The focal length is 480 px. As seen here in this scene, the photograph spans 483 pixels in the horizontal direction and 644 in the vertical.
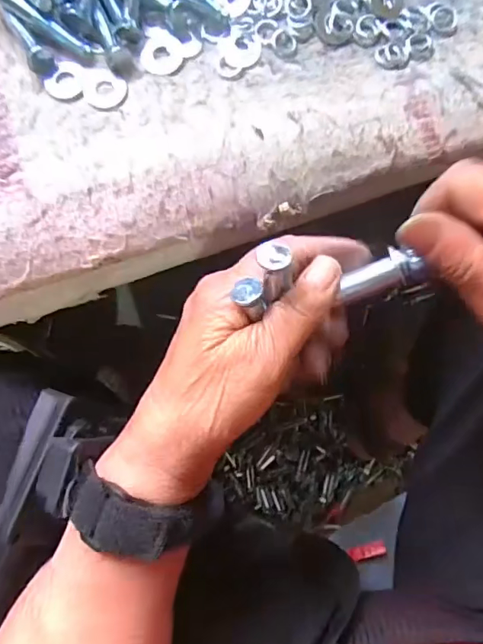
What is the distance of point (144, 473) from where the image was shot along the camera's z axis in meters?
0.197

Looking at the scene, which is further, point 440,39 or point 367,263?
point 440,39

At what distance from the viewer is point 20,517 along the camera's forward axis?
0.711 ft

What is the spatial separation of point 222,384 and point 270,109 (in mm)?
149

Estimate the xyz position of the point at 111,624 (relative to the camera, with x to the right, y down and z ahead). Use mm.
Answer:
(-55, 128, 198)

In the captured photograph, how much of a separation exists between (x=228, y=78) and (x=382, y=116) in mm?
83

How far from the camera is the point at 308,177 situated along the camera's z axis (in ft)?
0.813

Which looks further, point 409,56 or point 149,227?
point 409,56

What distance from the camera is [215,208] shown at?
9.64 inches

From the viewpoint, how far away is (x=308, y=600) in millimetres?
309

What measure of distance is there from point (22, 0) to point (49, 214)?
10.9 cm

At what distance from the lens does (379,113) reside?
0.254m

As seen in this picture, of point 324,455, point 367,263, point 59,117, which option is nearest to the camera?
point 367,263

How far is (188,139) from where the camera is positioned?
246 millimetres

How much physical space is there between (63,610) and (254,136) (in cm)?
23.4

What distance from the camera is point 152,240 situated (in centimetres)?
24.3

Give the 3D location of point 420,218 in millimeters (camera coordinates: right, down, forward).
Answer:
(69, -39, 185)

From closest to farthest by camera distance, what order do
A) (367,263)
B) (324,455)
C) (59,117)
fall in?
(367,263) < (59,117) < (324,455)

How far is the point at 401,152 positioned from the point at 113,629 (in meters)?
0.263

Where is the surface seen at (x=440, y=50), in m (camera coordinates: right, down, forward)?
(0.109, -0.148, 0.269)

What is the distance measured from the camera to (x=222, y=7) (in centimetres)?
26.1

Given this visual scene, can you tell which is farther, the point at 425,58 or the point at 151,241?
the point at 425,58

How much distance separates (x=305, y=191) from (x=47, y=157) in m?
0.130
